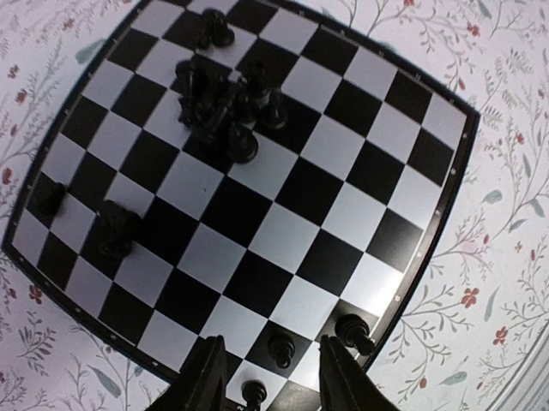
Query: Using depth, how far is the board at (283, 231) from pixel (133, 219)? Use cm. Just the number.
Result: 8.9
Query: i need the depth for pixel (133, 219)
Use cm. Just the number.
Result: 15.9
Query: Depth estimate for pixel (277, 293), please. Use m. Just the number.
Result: 0.167
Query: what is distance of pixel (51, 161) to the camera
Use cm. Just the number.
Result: 16.9
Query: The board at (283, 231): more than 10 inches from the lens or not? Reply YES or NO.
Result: NO
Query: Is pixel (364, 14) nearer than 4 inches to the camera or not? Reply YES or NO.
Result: NO
